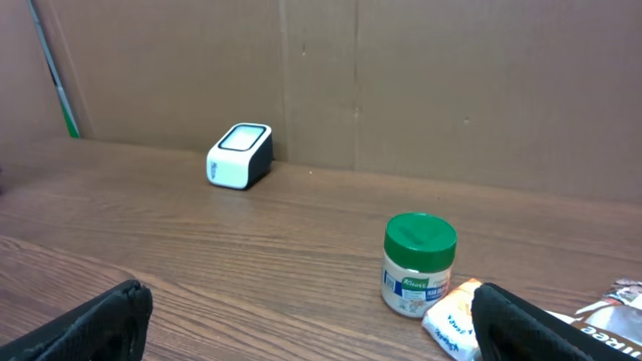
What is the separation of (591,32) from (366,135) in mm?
355

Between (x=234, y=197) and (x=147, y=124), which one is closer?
(x=234, y=197)

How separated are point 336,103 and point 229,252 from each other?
13.44 inches

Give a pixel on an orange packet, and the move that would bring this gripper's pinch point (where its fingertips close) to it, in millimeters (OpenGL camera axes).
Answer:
[456,320], offset (121, -88, -186)

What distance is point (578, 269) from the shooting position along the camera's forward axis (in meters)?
0.375

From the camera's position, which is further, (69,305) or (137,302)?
(69,305)

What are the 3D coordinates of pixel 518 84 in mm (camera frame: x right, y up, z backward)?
(309, 146, -498)

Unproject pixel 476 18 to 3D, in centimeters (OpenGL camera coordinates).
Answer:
(23.8, 24.1, -48.3)

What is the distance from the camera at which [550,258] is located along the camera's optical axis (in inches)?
15.55

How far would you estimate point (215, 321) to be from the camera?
32.0 cm

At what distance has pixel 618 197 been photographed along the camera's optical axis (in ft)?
1.676

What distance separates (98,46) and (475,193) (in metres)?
0.903

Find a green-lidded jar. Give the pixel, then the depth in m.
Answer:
(418, 263), 0.288 m

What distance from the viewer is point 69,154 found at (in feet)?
2.566

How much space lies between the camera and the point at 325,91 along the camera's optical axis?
613 millimetres

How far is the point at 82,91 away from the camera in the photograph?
870 millimetres

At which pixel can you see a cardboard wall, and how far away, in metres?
[402,81], 0.557 metres

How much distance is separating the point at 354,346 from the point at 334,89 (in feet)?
1.464

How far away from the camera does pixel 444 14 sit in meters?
0.496

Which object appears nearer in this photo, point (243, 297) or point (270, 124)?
point (243, 297)
